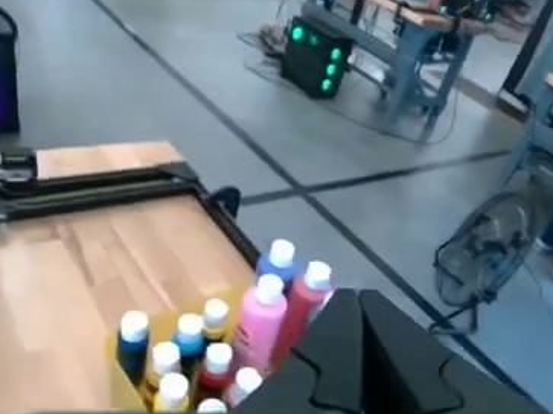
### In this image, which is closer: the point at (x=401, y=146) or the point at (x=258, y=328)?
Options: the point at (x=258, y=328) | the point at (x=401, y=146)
the point at (x=258, y=328)

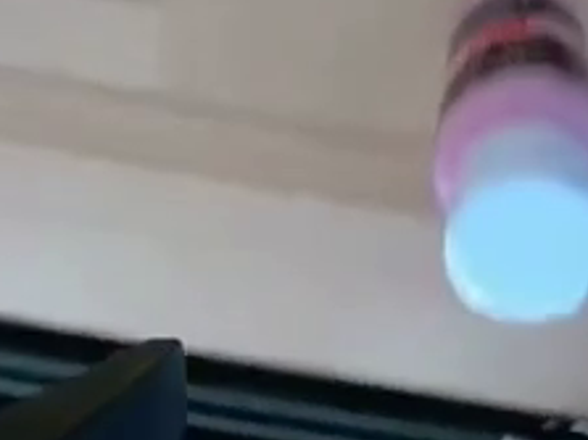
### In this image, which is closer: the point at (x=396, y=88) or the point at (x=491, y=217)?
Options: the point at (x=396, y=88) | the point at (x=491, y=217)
the point at (x=491, y=217)

